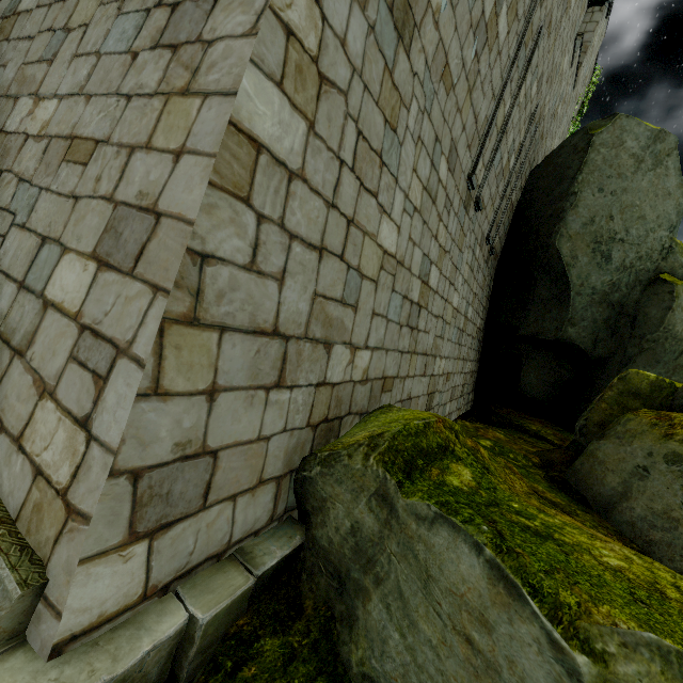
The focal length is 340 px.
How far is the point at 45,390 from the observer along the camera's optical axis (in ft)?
6.15

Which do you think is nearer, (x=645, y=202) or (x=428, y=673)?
(x=428, y=673)

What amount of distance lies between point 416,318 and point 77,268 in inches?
156

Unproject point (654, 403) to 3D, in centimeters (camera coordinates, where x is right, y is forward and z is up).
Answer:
(428, 467, -85)

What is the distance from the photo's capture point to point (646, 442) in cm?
352

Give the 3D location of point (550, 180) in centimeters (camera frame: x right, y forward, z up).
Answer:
(604, 989, 465)

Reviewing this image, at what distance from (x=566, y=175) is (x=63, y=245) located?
11355mm

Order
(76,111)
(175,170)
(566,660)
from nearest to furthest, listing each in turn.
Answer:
(566,660) < (175,170) < (76,111)

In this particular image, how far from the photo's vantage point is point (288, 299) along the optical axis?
2357mm

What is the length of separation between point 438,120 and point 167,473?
15.9ft

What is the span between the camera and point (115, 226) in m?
1.94

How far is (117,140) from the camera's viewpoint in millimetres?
2176

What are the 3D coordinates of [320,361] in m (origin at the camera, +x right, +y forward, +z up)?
(-0.17, 2.85, -0.16)

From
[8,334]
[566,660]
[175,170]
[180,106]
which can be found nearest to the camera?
[566,660]

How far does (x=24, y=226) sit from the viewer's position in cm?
247

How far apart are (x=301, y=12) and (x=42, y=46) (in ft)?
9.76

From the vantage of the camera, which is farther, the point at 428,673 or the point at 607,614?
the point at 428,673

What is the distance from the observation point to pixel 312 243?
248 centimetres

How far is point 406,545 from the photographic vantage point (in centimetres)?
191

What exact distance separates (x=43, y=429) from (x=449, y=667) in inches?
89.6

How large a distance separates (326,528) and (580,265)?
9918mm

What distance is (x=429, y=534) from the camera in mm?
1798

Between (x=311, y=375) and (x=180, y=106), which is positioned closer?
(x=180, y=106)
